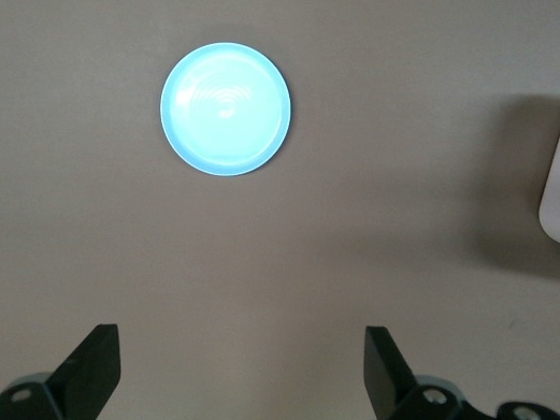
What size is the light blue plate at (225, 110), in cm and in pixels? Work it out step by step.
Physical size ~ 18.4 cm
Edges: (225, 43), (225, 175)
Size in the image = 175 - 43 = 132 px
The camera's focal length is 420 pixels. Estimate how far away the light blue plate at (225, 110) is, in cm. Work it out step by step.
Depth = focal length * physical size / size in the image = 420 * 18.4 / 132 = 58.5 cm
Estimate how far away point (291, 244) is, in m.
0.630
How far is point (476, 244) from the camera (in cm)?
61.3
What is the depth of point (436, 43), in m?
0.572
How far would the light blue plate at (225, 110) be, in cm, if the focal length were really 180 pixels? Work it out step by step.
Depth = focal length * physical size / size in the image = 180 * 18.4 / 132 = 25.1 cm
